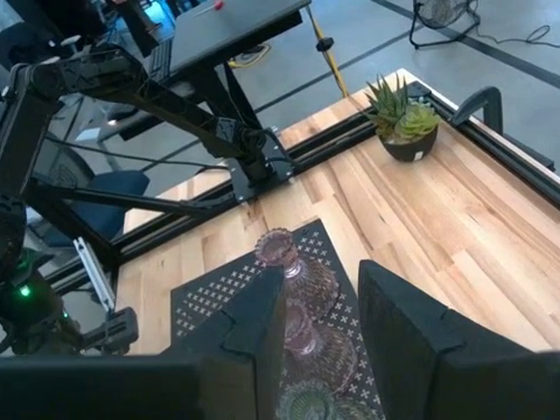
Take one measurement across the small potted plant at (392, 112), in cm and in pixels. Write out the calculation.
True size: about 15.3 cm
Opposite edges: (371, 91), (430, 150)
Apparent size = sqrt((430 - 371)^2 + (150 - 91)^2) = 83 px
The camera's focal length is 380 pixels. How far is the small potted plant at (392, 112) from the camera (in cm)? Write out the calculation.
Distance from the camera = focal length * true size / apparent size = 380 * 15.3 / 83 = 70.0 cm
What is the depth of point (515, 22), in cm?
239.7
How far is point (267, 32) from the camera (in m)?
1.111
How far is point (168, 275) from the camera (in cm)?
73.1
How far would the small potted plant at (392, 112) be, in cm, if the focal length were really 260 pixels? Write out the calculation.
Distance from the camera = focal length * true size / apparent size = 260 * 15.3 / 83 = 47.9 cm
